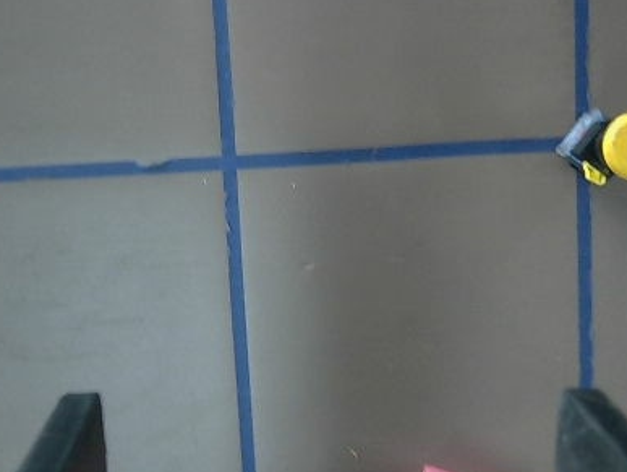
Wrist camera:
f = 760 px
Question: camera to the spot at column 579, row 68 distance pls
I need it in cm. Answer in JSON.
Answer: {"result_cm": 50.6}

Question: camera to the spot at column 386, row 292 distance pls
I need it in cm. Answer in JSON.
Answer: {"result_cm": 52.7}

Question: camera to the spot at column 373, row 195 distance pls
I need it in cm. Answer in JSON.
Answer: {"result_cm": 51.6}

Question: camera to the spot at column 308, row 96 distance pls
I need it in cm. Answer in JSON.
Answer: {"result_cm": 50.3}

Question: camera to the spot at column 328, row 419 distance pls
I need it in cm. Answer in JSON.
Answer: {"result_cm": 54.0}

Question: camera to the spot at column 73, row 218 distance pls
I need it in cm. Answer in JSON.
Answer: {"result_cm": 51.1}

